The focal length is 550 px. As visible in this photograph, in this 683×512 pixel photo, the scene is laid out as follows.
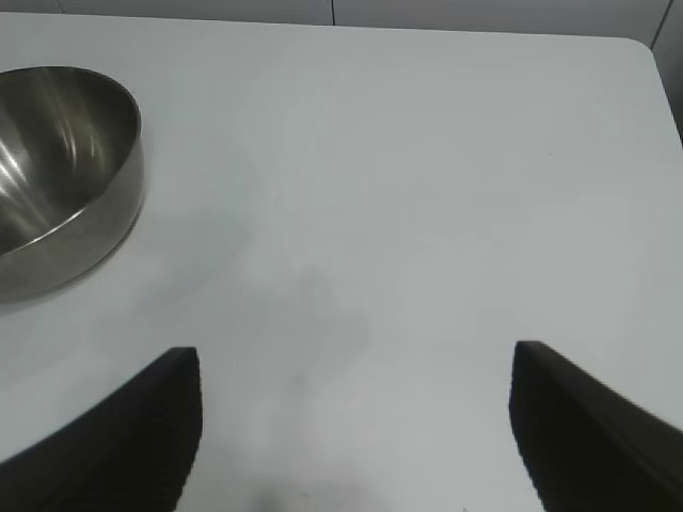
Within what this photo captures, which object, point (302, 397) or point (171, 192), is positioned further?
point (171, 192)

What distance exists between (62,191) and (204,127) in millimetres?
133

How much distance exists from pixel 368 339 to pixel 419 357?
1.37 inches

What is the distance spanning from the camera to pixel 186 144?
0.489 metres

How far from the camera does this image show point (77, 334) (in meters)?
0.359

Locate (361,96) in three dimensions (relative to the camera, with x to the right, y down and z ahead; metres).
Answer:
(0.016, -0.146, 0.539)

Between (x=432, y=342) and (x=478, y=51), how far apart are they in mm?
371

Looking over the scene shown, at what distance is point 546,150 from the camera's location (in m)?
0.482

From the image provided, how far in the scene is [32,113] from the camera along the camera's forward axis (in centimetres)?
43.7

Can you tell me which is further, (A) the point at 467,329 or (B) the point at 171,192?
(B) the point at 171,192

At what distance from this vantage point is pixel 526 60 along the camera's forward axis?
58.1 centimetres

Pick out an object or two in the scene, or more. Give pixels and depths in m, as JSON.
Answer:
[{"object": "rice container", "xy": [53, 181], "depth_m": 0.446}]

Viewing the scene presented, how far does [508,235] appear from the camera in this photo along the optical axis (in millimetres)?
417

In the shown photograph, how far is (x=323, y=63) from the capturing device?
580 mm

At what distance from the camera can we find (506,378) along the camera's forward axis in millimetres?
339

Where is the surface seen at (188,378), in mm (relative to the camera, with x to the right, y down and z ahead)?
(-32, 27, 113)

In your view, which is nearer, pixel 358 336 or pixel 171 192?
pixel 358 336

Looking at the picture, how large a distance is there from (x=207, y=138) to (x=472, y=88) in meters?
0.262
